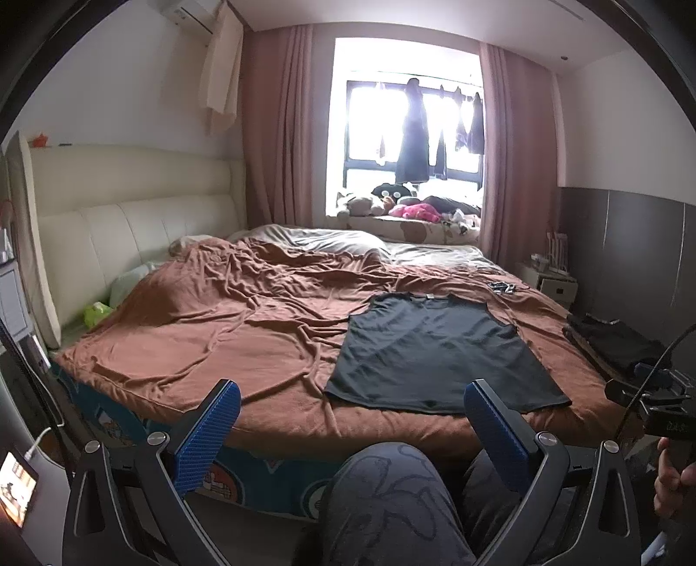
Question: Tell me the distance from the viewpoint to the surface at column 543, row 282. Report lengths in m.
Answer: The depth is 1.464 m.

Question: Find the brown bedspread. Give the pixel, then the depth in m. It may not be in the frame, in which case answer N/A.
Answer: column 244, row 314, 0.758 m

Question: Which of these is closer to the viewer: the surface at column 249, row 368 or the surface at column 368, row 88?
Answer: Pretty sure it's the surface at column 249, row 368.

